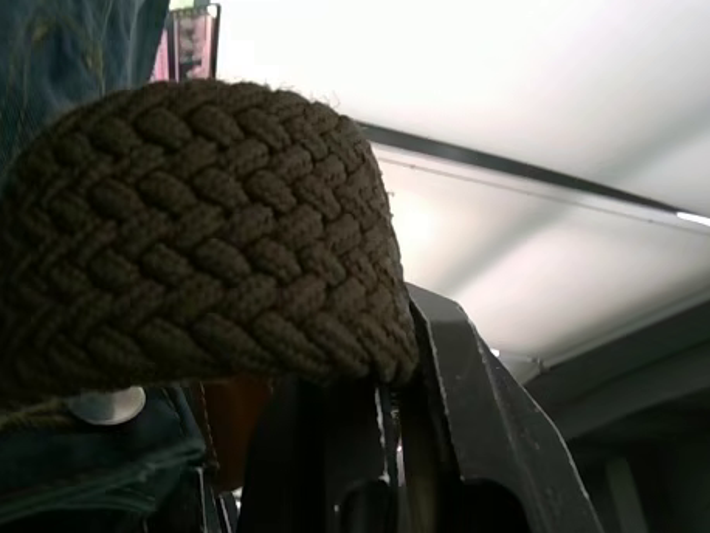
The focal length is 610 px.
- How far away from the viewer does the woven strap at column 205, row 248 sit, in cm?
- 6.0 cm.
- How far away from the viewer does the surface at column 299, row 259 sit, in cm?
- 6.4 cm.
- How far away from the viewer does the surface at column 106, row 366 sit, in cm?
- 6.0 cm.
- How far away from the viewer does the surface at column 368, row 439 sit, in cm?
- 6.7 cm.
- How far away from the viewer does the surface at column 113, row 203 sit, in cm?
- 6.0 cm.
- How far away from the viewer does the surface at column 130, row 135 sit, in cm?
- 6.1 cm.
